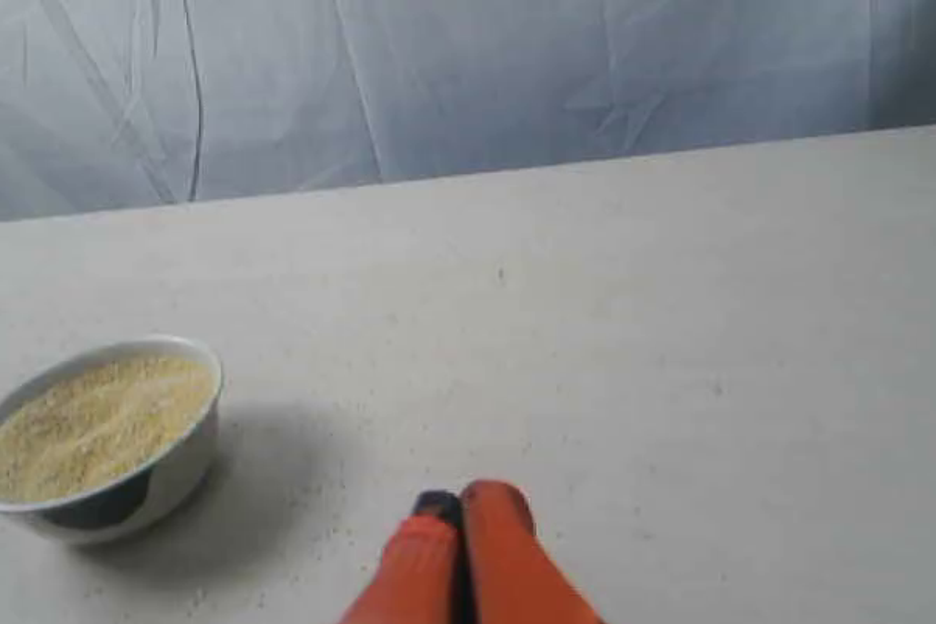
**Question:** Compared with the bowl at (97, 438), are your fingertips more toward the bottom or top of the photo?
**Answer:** Bottom

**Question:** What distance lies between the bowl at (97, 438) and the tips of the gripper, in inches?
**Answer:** About 12.5 in

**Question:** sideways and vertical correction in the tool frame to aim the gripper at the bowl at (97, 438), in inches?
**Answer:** Left: 6.9 in / down: 4.2 in

